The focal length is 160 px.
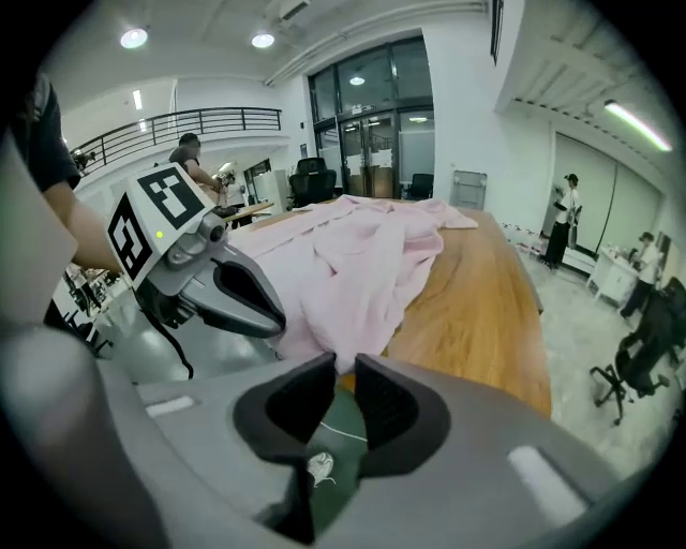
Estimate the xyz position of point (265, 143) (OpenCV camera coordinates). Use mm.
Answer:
(-2437, -4059, 3884)

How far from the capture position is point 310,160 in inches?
56.58

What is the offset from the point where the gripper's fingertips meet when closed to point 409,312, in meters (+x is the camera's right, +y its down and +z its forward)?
(0.086, -0.007, 0.078)

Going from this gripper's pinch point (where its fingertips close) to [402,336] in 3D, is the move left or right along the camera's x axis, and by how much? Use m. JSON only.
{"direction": "right", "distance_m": 0.068}

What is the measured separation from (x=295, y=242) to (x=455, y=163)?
376.6 centimetres

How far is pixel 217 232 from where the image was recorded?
13.5 centimetres

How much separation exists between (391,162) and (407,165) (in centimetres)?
40.6

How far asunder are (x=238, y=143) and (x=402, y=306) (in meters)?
5.796

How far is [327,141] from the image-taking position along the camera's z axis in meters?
4.089

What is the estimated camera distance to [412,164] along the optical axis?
128.17 inches

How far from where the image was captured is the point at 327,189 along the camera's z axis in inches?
66.74

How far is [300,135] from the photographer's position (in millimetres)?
4039

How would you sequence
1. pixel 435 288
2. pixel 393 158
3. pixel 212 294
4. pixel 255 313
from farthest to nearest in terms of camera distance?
pixel 393 158, pixel 435 288, pixel 255 313, pixel 212 294

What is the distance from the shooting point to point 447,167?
8.515 ft

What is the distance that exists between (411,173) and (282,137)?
425.6cm

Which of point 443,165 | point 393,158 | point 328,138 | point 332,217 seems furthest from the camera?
point 328,138

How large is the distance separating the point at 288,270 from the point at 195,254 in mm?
166

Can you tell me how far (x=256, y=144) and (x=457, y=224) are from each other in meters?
5.818

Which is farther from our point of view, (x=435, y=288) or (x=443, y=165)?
(x=443, y=165)

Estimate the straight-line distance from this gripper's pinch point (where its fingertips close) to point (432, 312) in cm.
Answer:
13.5

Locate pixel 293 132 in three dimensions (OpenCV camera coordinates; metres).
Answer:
(-1.647, -4.588, 4.095)

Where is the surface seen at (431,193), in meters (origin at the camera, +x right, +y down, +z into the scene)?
(1.924, -1.788, 3.102)

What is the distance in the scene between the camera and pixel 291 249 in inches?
14.34

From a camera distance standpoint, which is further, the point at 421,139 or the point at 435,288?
the point at 421,139

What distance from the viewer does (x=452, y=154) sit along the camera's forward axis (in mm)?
2402

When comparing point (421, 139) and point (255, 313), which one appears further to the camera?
point (421, 139)
